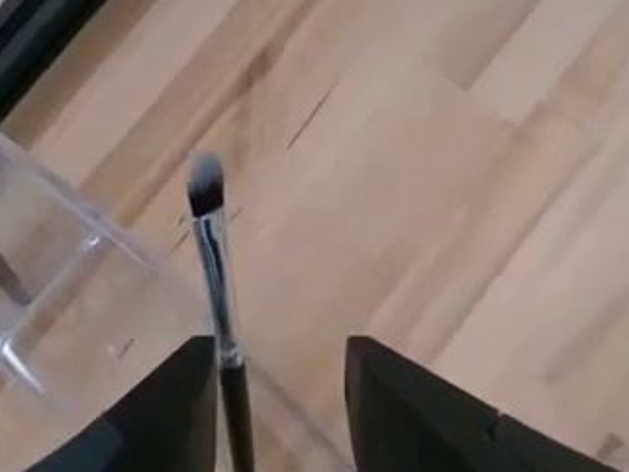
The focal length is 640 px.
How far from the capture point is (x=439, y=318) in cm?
22.6

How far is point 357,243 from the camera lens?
0.752ft

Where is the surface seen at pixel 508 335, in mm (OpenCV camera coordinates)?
(65, 34, 226)

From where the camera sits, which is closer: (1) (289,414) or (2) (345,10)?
(1) (289,414)

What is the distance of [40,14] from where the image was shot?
223 millimetres

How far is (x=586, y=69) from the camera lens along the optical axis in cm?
24.6

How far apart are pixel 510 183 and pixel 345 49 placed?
77 millimetres

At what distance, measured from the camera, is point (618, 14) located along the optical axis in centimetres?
25.1

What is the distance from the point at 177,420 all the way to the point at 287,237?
15.8 centimetres

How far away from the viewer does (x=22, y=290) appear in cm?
21.6

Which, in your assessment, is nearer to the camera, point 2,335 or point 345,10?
point 2,335

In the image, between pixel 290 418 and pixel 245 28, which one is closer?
pixel 290 418

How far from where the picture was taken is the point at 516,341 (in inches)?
8.91

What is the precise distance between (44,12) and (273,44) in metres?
0.09

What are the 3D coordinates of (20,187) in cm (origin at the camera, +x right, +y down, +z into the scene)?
(-11.0, -1.8, 22.5)

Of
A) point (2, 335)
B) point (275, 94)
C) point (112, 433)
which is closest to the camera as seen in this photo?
point (112, 433)

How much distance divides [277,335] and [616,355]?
0.11 metres

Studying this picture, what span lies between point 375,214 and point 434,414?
15.8 cm

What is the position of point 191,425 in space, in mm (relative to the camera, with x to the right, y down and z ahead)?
(-15, 23, 73)

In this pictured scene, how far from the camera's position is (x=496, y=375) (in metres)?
0.22

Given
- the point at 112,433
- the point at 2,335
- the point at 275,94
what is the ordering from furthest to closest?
the point at 275,94, the point at 2,335, the point at 112,433

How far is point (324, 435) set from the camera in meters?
0.21

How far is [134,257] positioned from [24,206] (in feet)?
0.15
